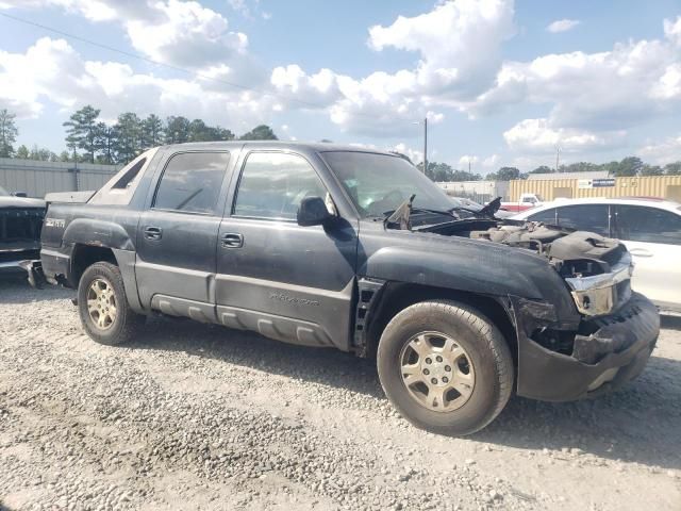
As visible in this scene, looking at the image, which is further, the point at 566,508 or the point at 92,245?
the point at 92,245

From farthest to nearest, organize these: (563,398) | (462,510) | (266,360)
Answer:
(266,360)
(563,398)
(462,510)

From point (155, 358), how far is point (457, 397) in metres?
2.75

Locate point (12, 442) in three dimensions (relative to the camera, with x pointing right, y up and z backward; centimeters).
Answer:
(-199, -113, -332)

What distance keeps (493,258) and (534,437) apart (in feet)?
3.92

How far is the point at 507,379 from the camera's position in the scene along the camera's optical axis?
3.21m

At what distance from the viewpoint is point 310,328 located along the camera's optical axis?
388 centimetres

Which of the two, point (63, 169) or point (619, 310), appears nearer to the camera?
point (619, 310)

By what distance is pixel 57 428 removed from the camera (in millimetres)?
3506

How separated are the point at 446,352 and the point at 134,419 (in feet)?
6.82

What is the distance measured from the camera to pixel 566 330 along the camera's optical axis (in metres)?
3.14

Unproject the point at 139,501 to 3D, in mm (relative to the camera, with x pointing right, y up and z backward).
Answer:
(-997, -1224, -2723)

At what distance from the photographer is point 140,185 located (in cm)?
501

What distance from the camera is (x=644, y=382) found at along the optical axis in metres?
4.36

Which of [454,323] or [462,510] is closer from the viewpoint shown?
[462,510]

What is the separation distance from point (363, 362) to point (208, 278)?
5.00 ft

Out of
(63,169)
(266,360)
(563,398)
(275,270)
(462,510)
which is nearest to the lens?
(462,510)

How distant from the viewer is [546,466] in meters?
3.12

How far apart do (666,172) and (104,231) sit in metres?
79.1

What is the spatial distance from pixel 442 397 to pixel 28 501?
2.32 m

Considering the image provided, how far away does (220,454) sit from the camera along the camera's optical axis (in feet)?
10.4

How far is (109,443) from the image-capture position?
3.31m

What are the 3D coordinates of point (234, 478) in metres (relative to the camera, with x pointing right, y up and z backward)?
(-0.57, -1.19, -2.94)
